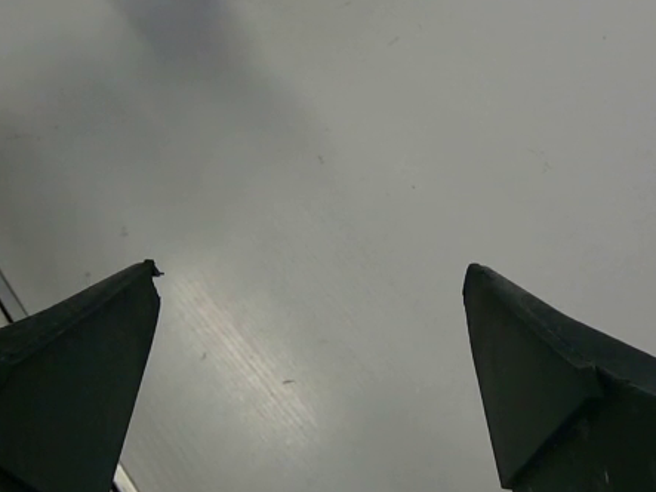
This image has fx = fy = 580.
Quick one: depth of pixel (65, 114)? Around 47.3 centimeters.
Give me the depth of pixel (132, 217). Around 43.4 centimeters.
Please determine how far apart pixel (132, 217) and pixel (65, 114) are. Around 11.8 centimeters.
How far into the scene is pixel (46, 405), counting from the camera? Around 9.5 centimeters.
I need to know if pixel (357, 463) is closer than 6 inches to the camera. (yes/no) No.
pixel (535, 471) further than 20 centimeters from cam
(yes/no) No.
